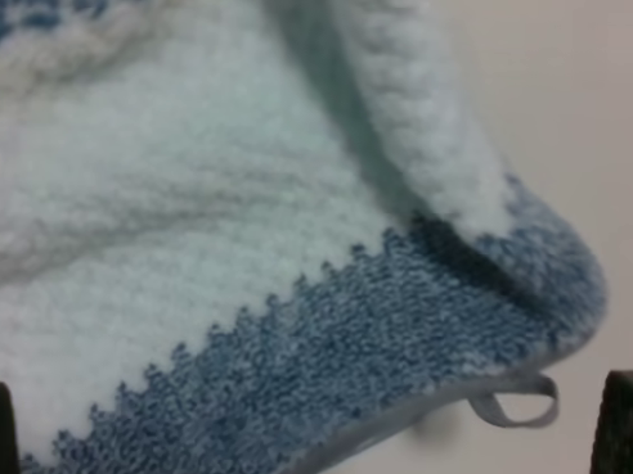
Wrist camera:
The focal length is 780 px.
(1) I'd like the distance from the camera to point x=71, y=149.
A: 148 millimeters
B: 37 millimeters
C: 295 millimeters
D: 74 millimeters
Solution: A
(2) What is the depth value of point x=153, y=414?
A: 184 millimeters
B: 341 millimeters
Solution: A
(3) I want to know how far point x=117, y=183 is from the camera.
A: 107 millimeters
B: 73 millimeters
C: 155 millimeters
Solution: C
